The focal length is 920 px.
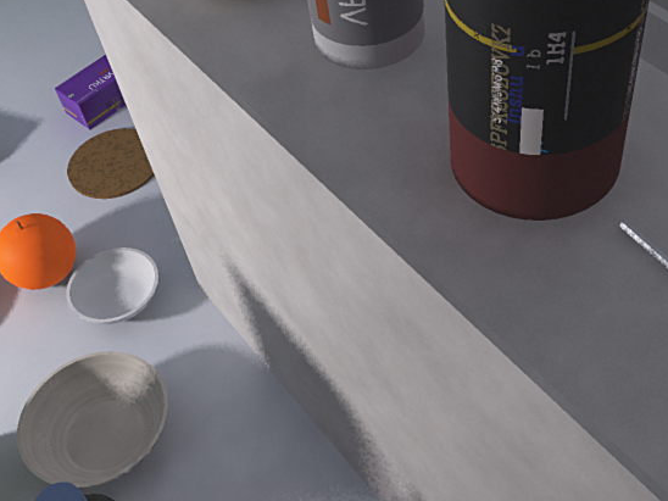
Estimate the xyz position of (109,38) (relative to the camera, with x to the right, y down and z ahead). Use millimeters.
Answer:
(-146, -138, 607)

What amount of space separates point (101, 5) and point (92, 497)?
0.309 m

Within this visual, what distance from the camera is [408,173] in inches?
16.24

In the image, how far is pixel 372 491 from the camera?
70.8cm

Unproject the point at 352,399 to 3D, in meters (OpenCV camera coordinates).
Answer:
(0.012, 0.096, 0.595)

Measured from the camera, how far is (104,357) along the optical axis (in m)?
0.777

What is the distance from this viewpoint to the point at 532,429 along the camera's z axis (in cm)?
36.7

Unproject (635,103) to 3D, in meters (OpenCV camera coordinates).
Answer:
(0.141, -0.069, 0.423)

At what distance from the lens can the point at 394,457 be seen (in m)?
0.588

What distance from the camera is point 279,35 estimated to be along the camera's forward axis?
0.485 meters

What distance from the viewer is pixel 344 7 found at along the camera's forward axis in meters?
0.433

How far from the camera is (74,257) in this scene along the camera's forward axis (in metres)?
0.866

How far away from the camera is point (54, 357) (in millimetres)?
824

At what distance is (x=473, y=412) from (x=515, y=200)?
0.101 meters

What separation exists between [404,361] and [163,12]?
0.758 ft
